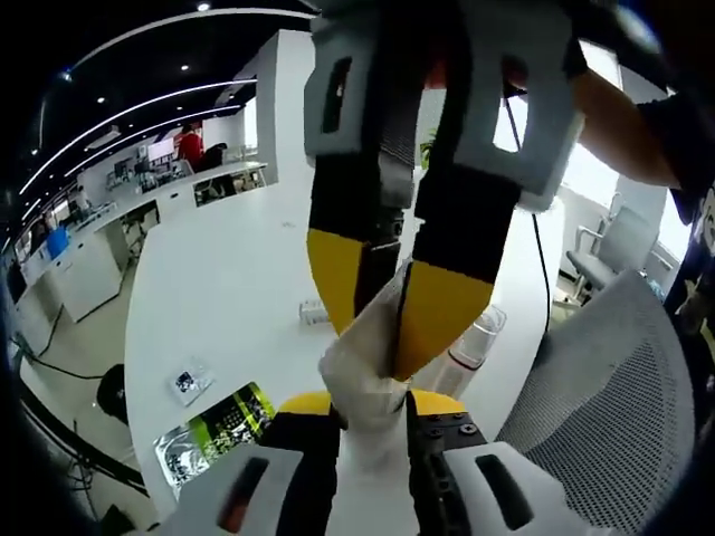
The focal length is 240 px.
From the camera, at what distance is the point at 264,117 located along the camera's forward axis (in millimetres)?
2147

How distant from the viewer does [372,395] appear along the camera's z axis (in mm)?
73

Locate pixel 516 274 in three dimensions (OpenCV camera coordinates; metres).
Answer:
(0.302, -0.017, 0.413)

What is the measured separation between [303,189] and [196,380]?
0.85m

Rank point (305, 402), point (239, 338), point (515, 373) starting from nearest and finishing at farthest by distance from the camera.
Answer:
point (305, 402) < point (515, 373) < point (239, 338)

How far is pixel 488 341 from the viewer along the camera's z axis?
0.14 m

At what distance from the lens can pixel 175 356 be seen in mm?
229

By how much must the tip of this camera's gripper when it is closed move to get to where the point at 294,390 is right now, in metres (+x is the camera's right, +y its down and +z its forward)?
(-0.075, 0.062, 0.095)

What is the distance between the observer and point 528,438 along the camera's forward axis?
0.508ft

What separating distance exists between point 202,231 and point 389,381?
72.3 centimetres

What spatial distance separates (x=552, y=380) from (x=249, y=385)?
34.7cm

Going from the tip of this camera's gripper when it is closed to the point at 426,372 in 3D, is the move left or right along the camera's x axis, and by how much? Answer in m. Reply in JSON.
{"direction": "right", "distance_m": 0.053}

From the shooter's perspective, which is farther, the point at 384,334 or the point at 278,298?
the point at 278,298

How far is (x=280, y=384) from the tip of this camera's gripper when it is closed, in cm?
14.7

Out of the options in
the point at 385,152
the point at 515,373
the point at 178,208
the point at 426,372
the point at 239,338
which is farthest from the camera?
the point at 178,208

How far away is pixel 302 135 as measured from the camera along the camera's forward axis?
2.35 meters

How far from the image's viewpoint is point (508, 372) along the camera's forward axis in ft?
0.77

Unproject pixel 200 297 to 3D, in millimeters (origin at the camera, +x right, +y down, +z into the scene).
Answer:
(-288, 26, 330)

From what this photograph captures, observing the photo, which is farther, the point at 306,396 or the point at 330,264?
the point at 306,396

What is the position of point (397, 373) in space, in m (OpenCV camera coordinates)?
(0.010, 0.031, 0.075)

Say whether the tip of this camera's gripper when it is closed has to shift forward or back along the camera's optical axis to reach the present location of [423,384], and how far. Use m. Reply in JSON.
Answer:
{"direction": "forward", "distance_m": 0.077}

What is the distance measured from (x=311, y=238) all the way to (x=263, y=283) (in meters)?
0.34

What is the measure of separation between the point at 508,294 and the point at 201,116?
19.109 ft

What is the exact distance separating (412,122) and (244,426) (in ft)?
0.86

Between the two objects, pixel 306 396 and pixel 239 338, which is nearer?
pixel 306 396

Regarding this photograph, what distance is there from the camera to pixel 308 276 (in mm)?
388

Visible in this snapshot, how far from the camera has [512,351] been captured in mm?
261
